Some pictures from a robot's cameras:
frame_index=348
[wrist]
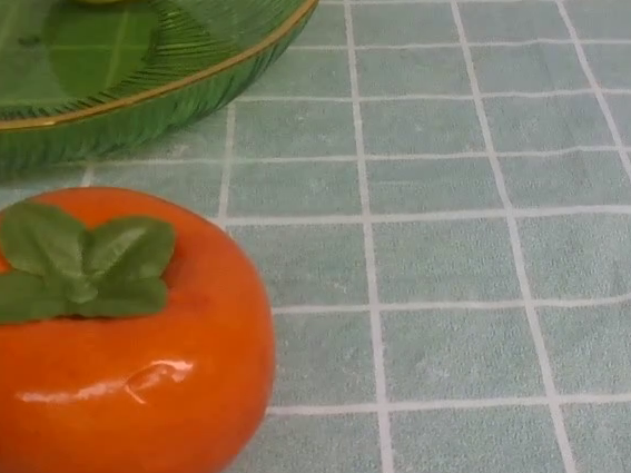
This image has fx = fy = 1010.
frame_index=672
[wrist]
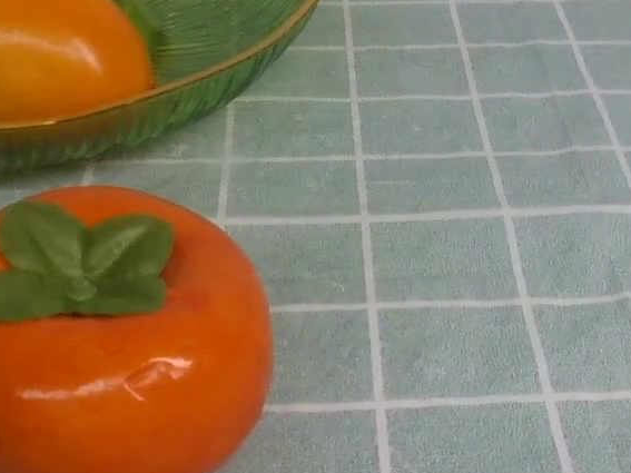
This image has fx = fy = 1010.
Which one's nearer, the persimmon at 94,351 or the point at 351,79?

The persimmon at 94,351.

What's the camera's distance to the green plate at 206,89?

348 millimeters.

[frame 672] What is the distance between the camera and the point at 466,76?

411 millimeters.

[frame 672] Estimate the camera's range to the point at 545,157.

369 millimeters.

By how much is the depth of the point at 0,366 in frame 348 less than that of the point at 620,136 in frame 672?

159 millimeters.

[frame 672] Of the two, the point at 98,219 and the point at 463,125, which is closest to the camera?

The point at 98,219.

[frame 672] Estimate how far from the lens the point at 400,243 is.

336 millimeters.

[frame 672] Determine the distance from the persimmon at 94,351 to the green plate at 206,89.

147 millimeters.

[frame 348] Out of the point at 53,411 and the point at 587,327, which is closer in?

The point at 53,411.

